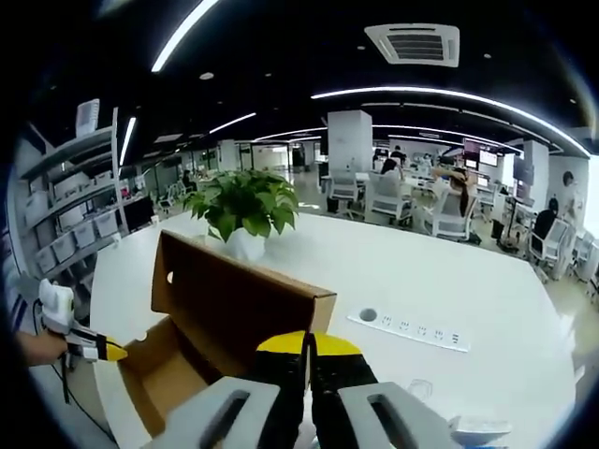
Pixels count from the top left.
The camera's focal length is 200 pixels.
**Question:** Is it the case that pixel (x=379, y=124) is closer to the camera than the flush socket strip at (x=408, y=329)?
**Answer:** no

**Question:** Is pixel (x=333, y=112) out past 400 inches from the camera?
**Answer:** no

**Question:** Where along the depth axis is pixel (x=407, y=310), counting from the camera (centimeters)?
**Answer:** about 40.6 centimeters

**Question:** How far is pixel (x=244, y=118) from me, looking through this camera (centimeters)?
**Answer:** about 443.4 centimeters

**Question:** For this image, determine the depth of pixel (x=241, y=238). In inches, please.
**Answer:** about 24.0 inches

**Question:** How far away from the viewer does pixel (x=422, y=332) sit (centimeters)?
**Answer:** about 33.6 centimeters

